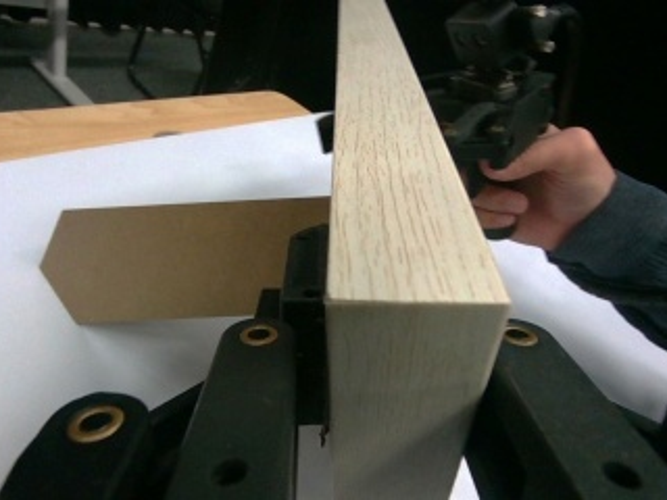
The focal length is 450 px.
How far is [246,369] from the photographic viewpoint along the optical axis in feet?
0.22

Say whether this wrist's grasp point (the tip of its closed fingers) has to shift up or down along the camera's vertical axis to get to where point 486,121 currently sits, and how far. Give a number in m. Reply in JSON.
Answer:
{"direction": "up", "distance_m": 0.077}

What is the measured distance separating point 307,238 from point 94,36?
94.96 inches

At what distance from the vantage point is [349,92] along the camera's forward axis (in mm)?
121

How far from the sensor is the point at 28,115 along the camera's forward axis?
393mm

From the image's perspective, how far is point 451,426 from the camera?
0.07 m

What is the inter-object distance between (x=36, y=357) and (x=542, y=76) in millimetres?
303

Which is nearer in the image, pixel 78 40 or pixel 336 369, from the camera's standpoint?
pixel 336 369

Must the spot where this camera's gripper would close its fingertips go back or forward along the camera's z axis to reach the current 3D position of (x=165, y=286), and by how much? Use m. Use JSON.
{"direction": "forward", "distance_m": 0.115}

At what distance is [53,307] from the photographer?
0.796 ft

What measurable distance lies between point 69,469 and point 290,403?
27 millimetres

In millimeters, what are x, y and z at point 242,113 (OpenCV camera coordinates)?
(-113, -169, 557)

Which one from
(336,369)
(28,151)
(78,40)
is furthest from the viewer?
(78,40)

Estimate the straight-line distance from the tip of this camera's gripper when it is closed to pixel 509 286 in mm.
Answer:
370

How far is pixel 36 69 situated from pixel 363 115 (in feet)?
6.46

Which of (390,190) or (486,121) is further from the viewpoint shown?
(486,121)

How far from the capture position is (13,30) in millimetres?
1750

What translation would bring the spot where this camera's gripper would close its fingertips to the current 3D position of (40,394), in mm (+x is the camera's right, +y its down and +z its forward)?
(-143, 60, 92)

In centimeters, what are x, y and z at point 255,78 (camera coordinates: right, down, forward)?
(-26.8, -58.7, 153.3)

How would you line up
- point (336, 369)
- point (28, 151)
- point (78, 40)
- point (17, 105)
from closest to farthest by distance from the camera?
point (336, 369), point (28, 151), point (17, 105), point (78, 40)

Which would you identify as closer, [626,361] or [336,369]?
[336,369]

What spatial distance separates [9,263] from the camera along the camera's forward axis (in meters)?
0.25

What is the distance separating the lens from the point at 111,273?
0.773ft

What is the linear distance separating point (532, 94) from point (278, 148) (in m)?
0.29

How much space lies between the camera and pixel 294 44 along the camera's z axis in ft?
4.68

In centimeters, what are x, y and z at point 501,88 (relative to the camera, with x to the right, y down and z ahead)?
(9.1, -8.8, 24.8)

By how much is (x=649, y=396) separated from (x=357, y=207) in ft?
1.42
